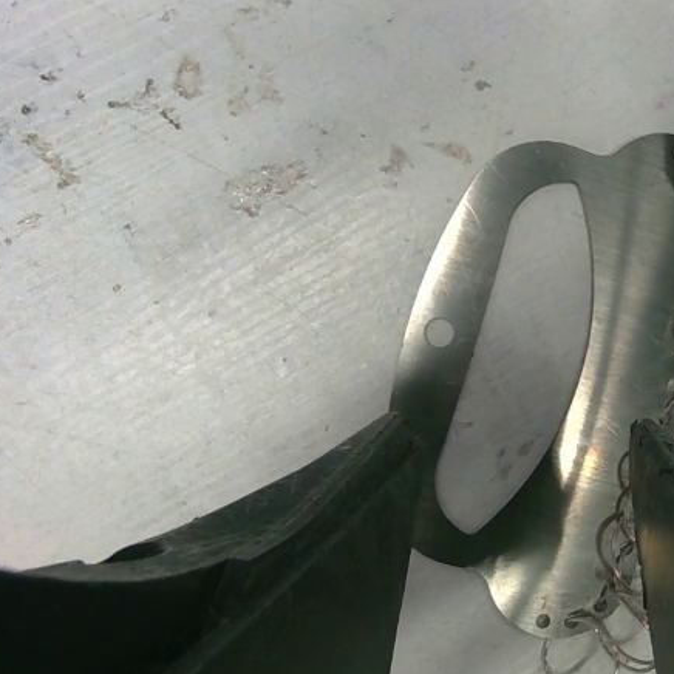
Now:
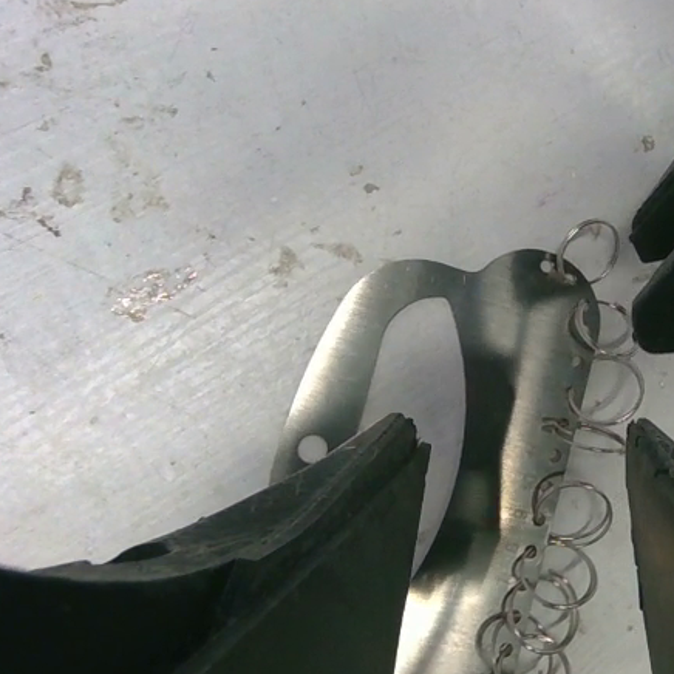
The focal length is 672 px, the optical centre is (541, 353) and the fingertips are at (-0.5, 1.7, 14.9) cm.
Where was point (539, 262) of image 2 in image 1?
[673, 148]
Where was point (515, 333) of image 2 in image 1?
[647, 223]
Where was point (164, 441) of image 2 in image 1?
[277, 337]
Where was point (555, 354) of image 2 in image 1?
out of view
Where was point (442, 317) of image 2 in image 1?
[571, 204]
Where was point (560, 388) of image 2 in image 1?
out of view
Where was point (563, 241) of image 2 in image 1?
out of view
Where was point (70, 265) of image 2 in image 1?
[190, 158]
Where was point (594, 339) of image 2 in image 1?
out of view
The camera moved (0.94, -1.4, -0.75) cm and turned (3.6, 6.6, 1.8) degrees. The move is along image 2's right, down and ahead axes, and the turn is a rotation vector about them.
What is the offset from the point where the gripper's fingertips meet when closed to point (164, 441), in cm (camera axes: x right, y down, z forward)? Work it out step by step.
Same point in image 1: (277, 337)
Lens distortion: small
Without the rotation = (277, 337) rotated by (-3.6, -6.6, -1.8) degrees = (183, 390)
Disparity in y = 390 - 441 = -51 px
Pixels from centre = 390 - 353 = 37 px
Depth = (focal length × move down - pixels from centre × move ahead) / disparity = (672 × (-1.4) - 37 × (-0.75)) / (-51) = (-940.8 - (-27.75)) / (-51) = -913.05 / (-51) = 17.9 cm
Right of the camera ≈ -10.2 cm
Down from the camera ≈ 2.4 cm
Offset = (right, down, depth) - fingertips = (-10.2, 2.4, 17.9) - (-0.5, 1.7, 14.9) = (-9.7, 0.7, 3.0) cm
Between the fingers? no
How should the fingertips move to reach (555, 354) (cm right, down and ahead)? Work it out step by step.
Same point in image 1: out of view, so can't triangulate
Depth by eye ≈ 21.3 cm
Right of the camera = (x - centre x) × depth / focal length = (555 - 541) × 21.3 / 672 = 0.4 cm
Down from the camera = (y - centre y) × depth / focal length = (354 - 353) × 21.3 / 672 = 0.0 cm
Offset = (right, down, depth) - fingertips = (0.4, 0.0, 21.3) - (-0.5, 1.7, 14.9) = (0.9, -1.7, 6.4) cm
Between the fingers? no
